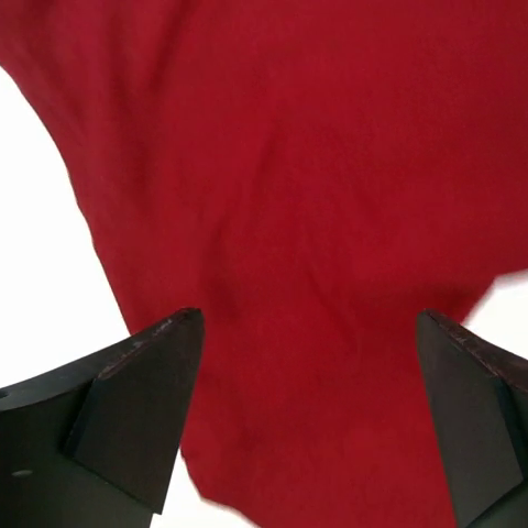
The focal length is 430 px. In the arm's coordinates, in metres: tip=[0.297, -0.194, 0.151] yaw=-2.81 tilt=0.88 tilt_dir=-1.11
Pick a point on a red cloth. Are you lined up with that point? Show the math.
Red cloth: at (314, 173)
Spot straight below the gripper: (344, 291)
Offset right in the picture ≈ -0.019 m
Offset up in the picture ≈ 0.075 m
Picture right, in the arm's axes = (cos(yaw), sin(yaw)) = (cos(-2.81), sin(-2.81)) = (-0.946, -0.326)
Picture up, in the arm's axes = (-sin(yaw), cos(yaw)) = (0.326, -0.946)
Move = offset right × picture right + offset up × picture up = -0.019 × (-0.946, -0.326) + 0.075 × (0.326, -0.946) = (0.042, -0.065) m
New position = tip + move = (0.297, -0.194) + (0.042, -0.065) = (0.339, -0.259) m
Distance to move = √(0.042² + (-0.065)²) = 0.077 m
Lined up (within 0.02 m)? 0.077 ≥ 0.02, so no
